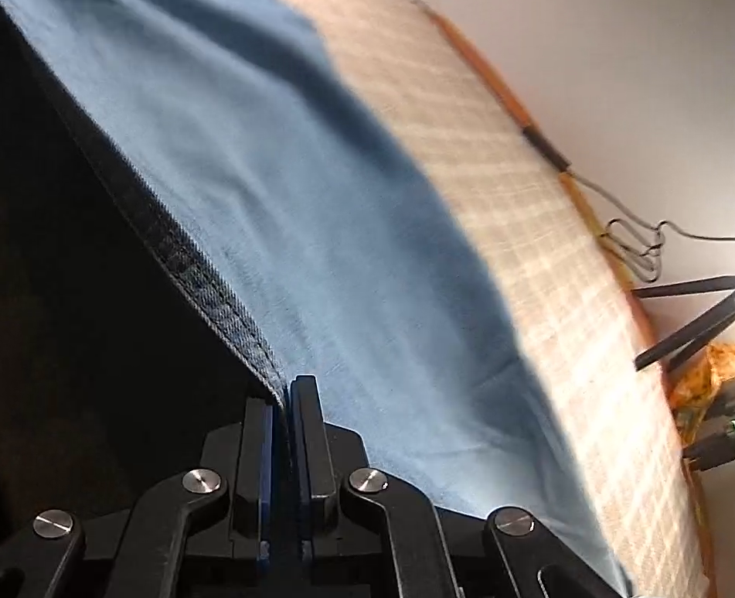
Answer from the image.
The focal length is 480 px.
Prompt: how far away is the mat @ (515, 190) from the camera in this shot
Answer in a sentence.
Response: Its depth is about 39.8 centimeters.

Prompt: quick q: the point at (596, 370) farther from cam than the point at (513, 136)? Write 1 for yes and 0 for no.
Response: 0

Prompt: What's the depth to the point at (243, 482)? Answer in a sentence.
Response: The camera is 7.9 centimeters from the point at (243, 482).

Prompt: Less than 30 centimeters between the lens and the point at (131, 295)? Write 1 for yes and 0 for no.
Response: 1

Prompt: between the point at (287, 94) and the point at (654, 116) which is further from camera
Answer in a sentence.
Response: That would be the point at (654, 116).

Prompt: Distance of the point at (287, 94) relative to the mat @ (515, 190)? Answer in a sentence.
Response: It comes to 24.2 centimeters.

